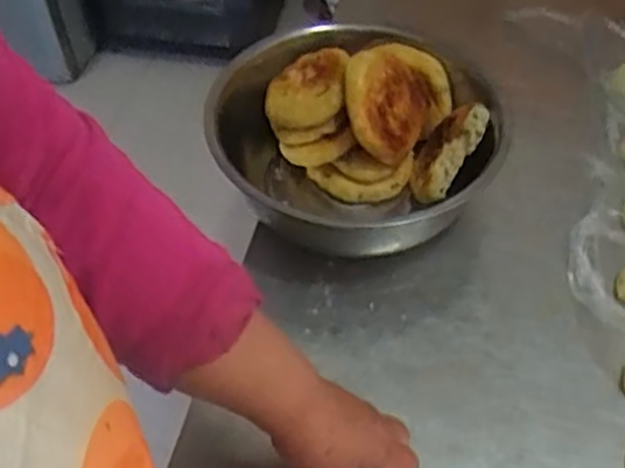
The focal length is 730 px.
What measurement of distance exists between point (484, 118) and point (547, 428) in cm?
29.5

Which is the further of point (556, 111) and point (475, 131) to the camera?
point (556, 111)

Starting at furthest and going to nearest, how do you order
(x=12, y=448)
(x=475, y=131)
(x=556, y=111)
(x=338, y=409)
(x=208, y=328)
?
(x=556, y=111), (x=475, y=131), (x=338, y=409), (x=208, y=328), (x=12, y=448)

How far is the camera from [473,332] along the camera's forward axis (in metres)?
0.67

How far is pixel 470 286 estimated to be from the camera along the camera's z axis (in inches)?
27.77

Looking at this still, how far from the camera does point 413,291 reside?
70.4cm

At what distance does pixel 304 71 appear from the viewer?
2.507 ft

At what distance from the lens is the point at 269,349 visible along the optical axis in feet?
1.52

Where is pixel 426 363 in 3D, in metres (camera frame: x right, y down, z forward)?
(0.101, 0.114, 0.648)

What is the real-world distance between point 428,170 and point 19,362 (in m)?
0.57

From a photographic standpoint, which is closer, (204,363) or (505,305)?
(204,363)

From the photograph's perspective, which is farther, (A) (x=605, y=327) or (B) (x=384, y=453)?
(A) (x=605, y=327)

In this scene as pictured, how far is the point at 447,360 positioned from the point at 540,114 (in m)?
0.39

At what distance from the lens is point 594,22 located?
0.93m

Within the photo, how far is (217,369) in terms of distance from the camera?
448 millimetres

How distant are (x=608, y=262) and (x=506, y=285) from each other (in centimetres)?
9.5

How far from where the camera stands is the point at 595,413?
1.993ft

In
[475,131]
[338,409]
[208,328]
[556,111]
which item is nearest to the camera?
[208,328]

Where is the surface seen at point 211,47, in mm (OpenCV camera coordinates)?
(-297, -552, 2165)

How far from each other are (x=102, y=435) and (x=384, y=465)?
32.4 centimetres

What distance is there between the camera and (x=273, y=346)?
0.47 meters

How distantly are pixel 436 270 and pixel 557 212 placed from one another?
0.507 feet

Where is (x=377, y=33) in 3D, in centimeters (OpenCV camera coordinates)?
(7.0, -21.7, 78.7)
